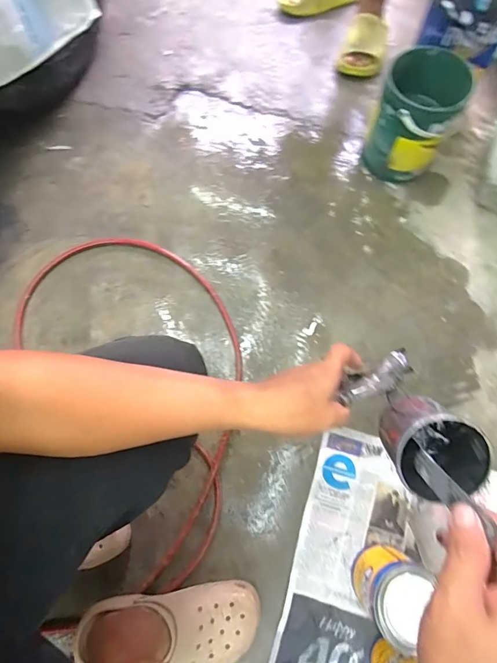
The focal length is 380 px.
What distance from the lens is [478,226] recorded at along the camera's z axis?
849 millimetres

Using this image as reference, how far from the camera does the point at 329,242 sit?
0.856m

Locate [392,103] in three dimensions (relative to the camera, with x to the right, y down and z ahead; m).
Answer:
(0.284, -0.450, 0.751)

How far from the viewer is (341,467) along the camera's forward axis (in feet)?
2.277

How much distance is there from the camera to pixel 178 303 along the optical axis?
813 mm

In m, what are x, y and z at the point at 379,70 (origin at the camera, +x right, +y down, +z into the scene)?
(0.340, -0.679, 0.991)

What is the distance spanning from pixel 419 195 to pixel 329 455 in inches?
24.62

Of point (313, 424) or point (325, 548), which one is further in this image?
point (325, 548)

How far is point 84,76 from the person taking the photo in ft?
3.336

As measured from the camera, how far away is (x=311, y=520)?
2.221 ft

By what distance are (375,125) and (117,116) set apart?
645 mm

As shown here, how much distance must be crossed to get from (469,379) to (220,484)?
1.710 feet

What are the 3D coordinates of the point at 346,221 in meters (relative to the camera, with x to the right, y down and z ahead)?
(0.223, -0.251, 0.869)

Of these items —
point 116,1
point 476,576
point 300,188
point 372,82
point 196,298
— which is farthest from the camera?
point 116,1

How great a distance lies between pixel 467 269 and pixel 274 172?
0.491 m

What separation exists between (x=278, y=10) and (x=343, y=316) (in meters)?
0.954

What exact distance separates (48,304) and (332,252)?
639mm

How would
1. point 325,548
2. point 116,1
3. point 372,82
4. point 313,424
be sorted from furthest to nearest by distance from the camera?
point 116,1 → point 372,82 → point 325,548 → point 313,424

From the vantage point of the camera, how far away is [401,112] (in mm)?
734

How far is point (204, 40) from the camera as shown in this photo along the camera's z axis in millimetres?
1074

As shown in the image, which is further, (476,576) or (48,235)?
(48,235)

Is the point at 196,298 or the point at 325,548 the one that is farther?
the point at 196,298

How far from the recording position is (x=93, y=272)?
0.856 metres
